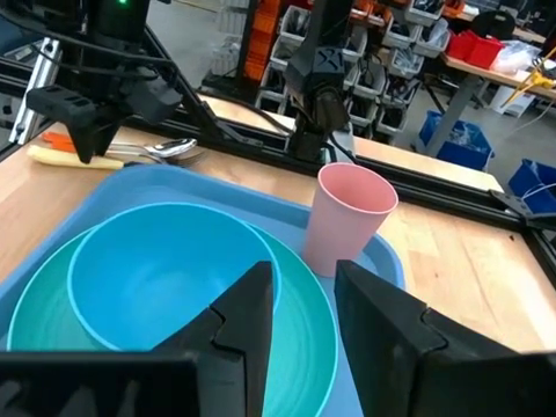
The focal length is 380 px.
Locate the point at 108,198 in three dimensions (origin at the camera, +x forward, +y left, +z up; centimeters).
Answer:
(40.2, 18.6, 1.1)

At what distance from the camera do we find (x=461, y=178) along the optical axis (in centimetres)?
66.8

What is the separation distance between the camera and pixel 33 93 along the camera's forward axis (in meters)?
0.341

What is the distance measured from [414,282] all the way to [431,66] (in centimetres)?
187.4

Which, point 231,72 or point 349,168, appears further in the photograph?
point 231,72

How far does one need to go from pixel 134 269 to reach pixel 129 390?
0.973ft

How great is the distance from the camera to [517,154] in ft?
10.207

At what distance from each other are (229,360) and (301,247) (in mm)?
395

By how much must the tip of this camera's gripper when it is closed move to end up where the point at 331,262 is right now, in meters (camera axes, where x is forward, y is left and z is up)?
(0.279, -0.048, -0.036)

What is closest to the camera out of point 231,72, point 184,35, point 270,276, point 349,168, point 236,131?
point 270,276

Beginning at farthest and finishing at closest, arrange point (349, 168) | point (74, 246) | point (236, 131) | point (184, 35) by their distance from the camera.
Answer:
1. point (184, 35)
2. point (236, 131)
3. point (349, 168)
4. point (74, 246)

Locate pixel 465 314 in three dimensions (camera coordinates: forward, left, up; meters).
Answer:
(0.424, -0.209, -0.119)

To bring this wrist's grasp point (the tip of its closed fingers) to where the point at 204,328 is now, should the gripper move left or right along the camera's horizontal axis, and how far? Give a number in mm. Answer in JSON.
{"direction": "left", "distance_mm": 20}

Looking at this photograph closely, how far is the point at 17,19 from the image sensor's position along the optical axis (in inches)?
12.55

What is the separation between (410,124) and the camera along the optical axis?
117.89 inches

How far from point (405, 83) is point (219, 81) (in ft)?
4.056

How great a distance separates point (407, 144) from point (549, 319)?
2373 mm

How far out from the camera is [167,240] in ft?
1.063

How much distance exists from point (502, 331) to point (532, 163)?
2670mm

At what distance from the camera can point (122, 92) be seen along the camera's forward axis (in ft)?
1.280

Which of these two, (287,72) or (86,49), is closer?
(86,49)

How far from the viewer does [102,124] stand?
40.3cm

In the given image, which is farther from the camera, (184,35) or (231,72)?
(184,35)

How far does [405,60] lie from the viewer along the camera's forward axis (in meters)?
1.902

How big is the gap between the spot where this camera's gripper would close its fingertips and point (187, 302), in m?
0.238

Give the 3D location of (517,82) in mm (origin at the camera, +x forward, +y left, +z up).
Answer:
(1865, -1172, 617)

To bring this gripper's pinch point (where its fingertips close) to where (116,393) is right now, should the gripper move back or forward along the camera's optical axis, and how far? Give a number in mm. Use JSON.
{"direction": "back", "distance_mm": 74}
